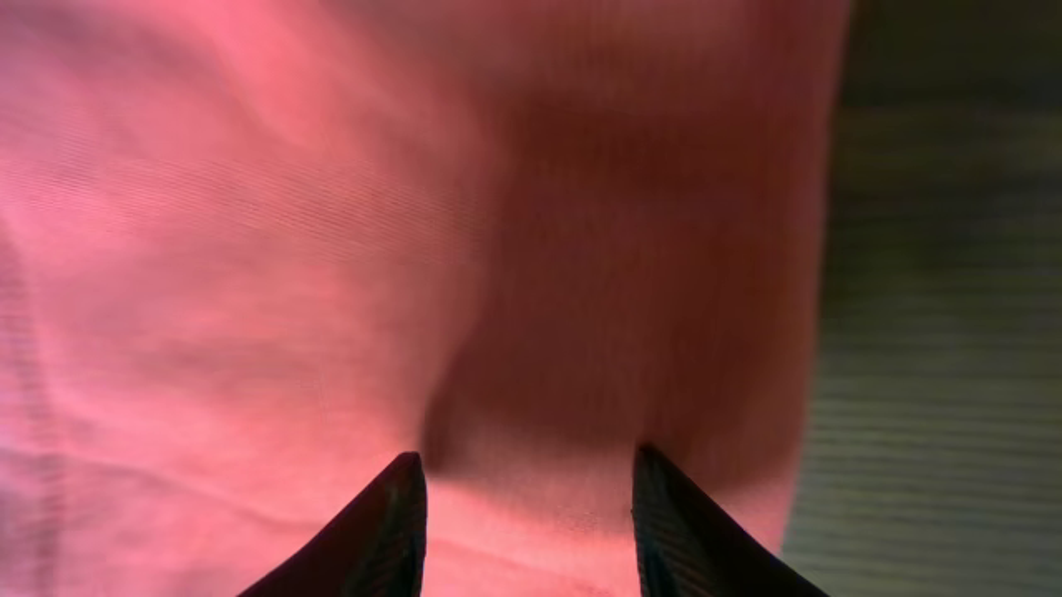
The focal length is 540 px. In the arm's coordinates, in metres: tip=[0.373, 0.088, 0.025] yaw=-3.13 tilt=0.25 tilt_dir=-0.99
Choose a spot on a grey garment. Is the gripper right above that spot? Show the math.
Grey garment: pixel (926, 516)
Where the gripper would land: (541, 430)
Offset right in the picture ~ 0.088 m
Offset up in the picture ~ -0.021 m
Picture right, in the arm's axes = (cos(yaw), sin(yaw)) = (cos(-3.13), sin(-3.13)) = (-1.000, -0.012)
Picture up, in the arm's axes = (-sin(yaw), cos(yaw)) = (0.012, -1.000)
Move = offset right * picture right + offset up * picture up = 0.088 * (-1.000, -0.012) + (-0.021) * (0.012, -1.000) = (-0.088, 0.020) m
New position = tip + move = (0.373, 0.088) + (-0.088, 0.020) = (0.285, 0.108) m
Length of the move = sqrt((-0.088)**2 + 0.020**2) = 0.090 m
Lined up (within 0.02 m)? 0.090 >= 0.02, so no
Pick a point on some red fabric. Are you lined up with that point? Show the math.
Red fabric: pixel (404, 224)
Where the gripper would land: (541, 430)
Offset right in the picture ~ -0.030 m
Offset up in the picture ~ 0.044 m
Picture right, in the arm's axes = (cos(yaw), sin(yaw)) = (cos(-3.13), sin(-3.13)) = (-1.000, -0.012)
Picture up, in the arm's axes = (-sin(yaw), cos(yaw)) = (0.012, -1.000)
Move = offset right * picture right + offset up * picture up = -0.030 * (-1.000, -0.012) + 0.044 * (0.012, -1.000) = (0.031, -0.044) m
New position = tip + move = (0.373, 0.088) + (0.031, -0.044) = (0.404, 0.044) m
Length of the move = sqrt(0.031**2 + (-0.044)**2) = 0.054 m
Lined up (within 0.02 m)? 0.054 >= 0.02, so no
